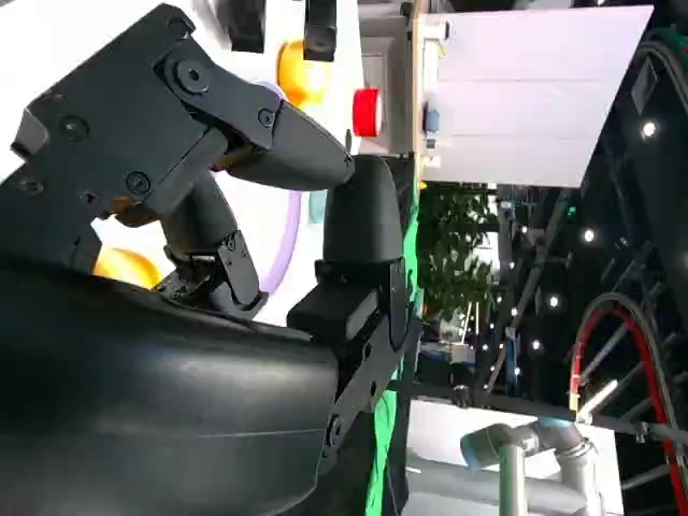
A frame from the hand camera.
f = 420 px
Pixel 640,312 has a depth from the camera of 3.65 meters.
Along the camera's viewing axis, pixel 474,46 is 2.14 meters out.
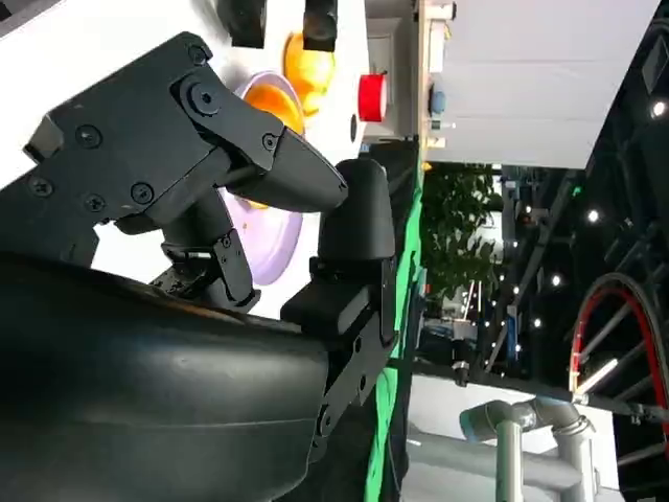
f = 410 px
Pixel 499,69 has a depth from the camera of 2.20 meters.
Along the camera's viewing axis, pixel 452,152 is 2.68 meters out.
